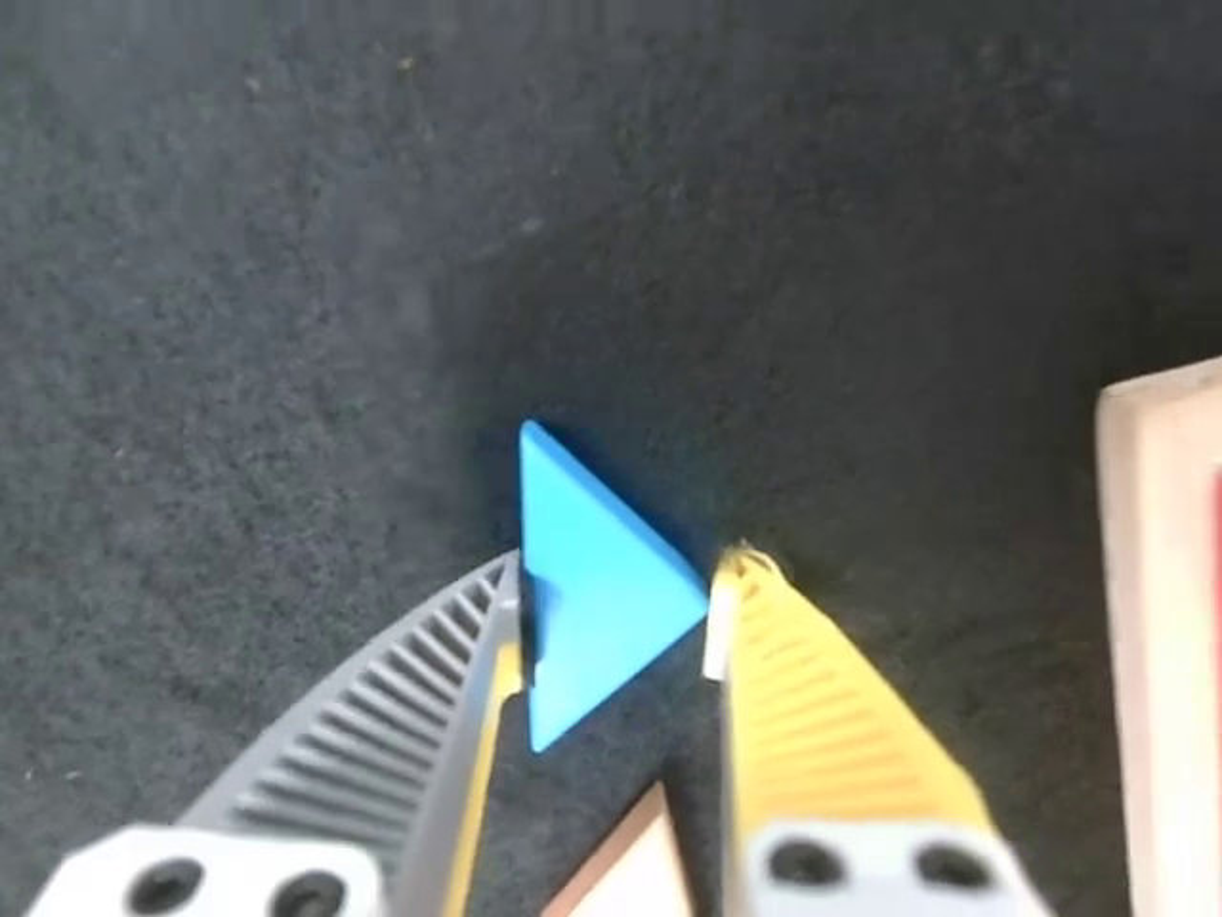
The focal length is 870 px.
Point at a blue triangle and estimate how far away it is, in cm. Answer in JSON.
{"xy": [590, 593], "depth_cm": 10.8}
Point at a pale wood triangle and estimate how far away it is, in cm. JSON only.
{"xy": [627, 866], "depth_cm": 12.1}
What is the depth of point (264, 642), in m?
0.11
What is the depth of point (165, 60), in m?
0.08
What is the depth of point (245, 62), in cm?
8.4
